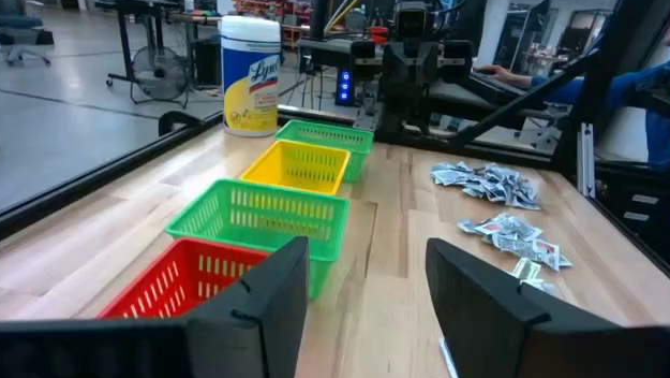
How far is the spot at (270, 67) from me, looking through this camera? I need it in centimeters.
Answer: 64
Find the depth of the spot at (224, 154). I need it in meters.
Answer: 0.52
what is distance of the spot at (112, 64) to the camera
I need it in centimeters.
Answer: 383
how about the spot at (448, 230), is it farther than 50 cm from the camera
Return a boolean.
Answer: false
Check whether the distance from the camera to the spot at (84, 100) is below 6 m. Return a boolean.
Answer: true
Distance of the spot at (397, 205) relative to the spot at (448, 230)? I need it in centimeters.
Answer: 7
